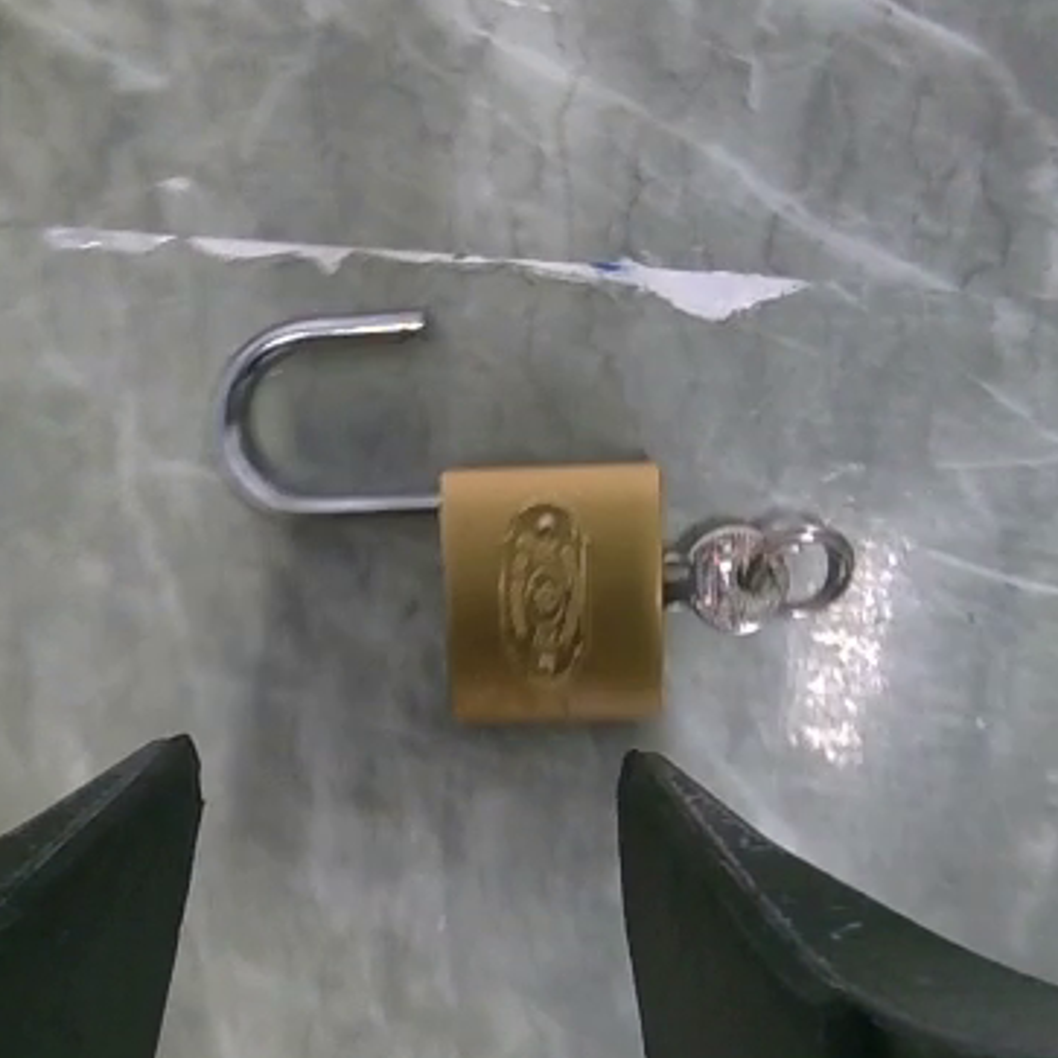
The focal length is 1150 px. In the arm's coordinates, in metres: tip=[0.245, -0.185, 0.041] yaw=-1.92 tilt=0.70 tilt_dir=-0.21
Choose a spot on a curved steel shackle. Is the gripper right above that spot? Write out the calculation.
Curved steel shackle: pixel (246, 467)
Where the gripper would land: (441, 719)
Offset right in the image ≈ -0.029 m
Offset up in the image ≈ 0.039 m
Image right, in the arm's axes = (cos(yaw), sin(yaw)) = (cos(-1.92), sin(-1.92)) = (-0.342, -0.940)
Image up, in the arm's axes = (-sin(yaw), cos(yaw)) = (0.940, -0.342)
Move = offset right × image right + offset up × image up = -0.029 × (-0.342, -0.940) + 0.039 × (0.940, -0.342) = (0.047, 0.014) m
Target = tip + move = (0.245, -0.185) + (0.047, 0.014) = (0.292, -0.171) m
Length of the move = √(0.047² + 0.014²) = 0.049 m
Lined up (within 0.02 m)? 0.049 ≥ 0.02, so no
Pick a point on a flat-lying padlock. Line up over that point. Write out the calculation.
Flat-lying padlock: pixel (563, 578)
Where the gripper would land: (441, 719)
Offset right in the image ≈ 0.019 m
Offset up in the image ≈ 0.024 m
Image right, in the arm's axes = (cos(yaw), sin(yaw)) = (cos(-1.92), sin(-1.92)) = (-0.342, -0.940)
Image up, in the arm's axes = (-sin(yaw), cos(yaw)) = (0.940, -0.342)
Move = offset right × image right + offset up × image up = 0.019 × (-0.342, -0.940) + 0.024 × (0.940, -0.342) = (0.016, -0.026) m
Target = tip + move = (0.245, -0.185) + (0.016, -0.026) = (0.261, -0.211) m
Length of the move = √(0.016² + (-0.026)²) = 0.031 m
Already lined up (within 0.02 m)? 0.031 ≥ 0.02, so no
